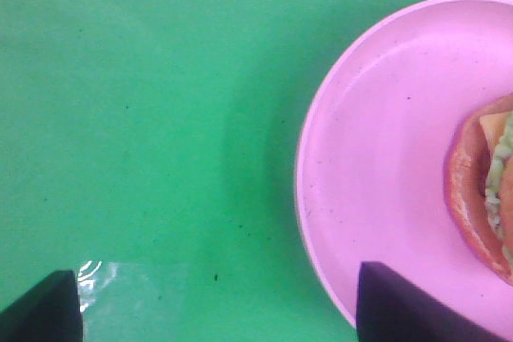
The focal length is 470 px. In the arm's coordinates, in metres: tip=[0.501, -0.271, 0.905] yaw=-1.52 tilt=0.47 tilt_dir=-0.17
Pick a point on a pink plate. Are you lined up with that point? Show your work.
Pink plate: at (388, 107)
Spot straight below the gripper: (176, 253)
Gap right in the image ≈ 0.125 m
Gap up in the image ≈ 0.087 m
Image right, in the arm's axes = (cos(yaw), sin(yaw)) = (cos(-1.52), sin(-1.52)) = (0.051, -0.999)
Image up, in the arm's axes = (-sin(yaw), cos(yaw)) = (0.999, 0.051)
Move = gap right × image right + gap up × image up = 0.125 × (0.051, -0.999) + 0.087 × (0.999, 0.051) = (0.093, -0.120) m
Goal = tip + move = (0.501, -0.271) + (0.093, -0.120) = (0.594, -0.391) m
Distance to move = √(0.093² + (-0.120)²) = 0.152 m
Lined up (within 0.02 m)? 0.152 ≥ 0.02, so no
